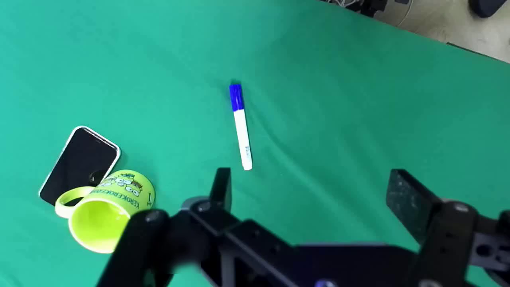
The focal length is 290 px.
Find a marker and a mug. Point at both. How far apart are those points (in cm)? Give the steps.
Marker: at (236, 93), depth ≈ 42.1 cm
Mug: at (122, 196), depth ≈ 39.9 cm
Gap across the image ≈ 21.1 cm
Depth gap = 42.1 − 39.9 = 2.2 cm
Distance = √(gap across the image² + depth gap²) = √(21.1² + 2.2²) = 21.2 cm
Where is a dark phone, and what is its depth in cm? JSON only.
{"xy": [89, 156], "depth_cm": 45.5}
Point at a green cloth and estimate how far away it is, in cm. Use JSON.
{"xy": [372, 100], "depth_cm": 43.9}
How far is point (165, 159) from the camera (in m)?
0.463
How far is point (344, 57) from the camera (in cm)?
42.0
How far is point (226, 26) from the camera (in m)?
0.404
